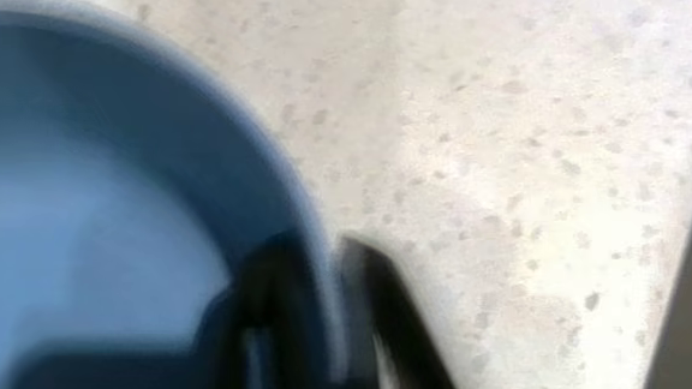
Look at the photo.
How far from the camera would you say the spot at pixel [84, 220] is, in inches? about 6.0 in
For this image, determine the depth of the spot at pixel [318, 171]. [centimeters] about 17.9 cm
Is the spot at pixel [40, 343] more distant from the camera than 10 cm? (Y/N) Y
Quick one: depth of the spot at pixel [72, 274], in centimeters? about 15.0 cm
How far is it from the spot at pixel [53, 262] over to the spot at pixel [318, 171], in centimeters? about 6.2 cm
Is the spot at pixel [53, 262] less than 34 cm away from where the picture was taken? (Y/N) Y
